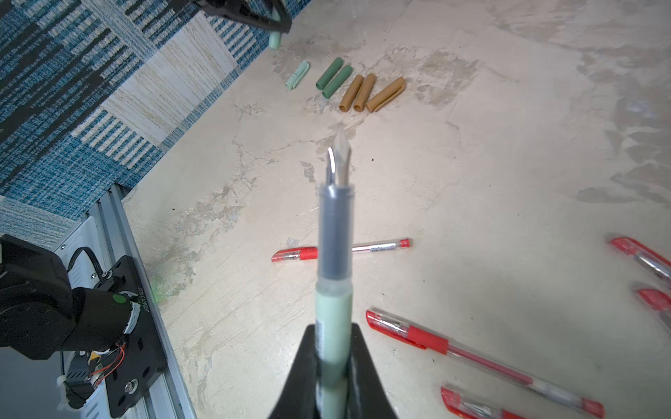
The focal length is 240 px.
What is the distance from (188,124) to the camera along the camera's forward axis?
54.2 centimetres

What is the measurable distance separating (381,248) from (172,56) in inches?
21.19

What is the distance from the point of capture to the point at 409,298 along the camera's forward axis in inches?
8.16

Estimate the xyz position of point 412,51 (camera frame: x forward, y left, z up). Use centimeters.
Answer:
(33.9, -11.6, 20.8)

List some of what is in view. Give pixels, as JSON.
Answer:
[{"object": "uncapped pen", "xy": [335, 232]}]

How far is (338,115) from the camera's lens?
13.33 inches

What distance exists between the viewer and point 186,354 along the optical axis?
265 millimetres

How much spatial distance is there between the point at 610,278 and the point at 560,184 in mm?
74

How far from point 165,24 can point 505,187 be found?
1.973 feet

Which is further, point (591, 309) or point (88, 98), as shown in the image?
point (88, 98)

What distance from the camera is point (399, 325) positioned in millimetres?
194

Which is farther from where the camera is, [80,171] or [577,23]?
[80,171]

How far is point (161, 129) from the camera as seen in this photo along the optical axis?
0.513 meters

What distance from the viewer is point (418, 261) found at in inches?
8.57

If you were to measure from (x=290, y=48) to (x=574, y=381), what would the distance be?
0.566 m

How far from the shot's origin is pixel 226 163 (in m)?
0.388

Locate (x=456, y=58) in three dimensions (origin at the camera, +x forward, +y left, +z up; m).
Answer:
(0.303, -0.160, 0.177)

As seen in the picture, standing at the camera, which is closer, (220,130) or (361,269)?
(361,269)
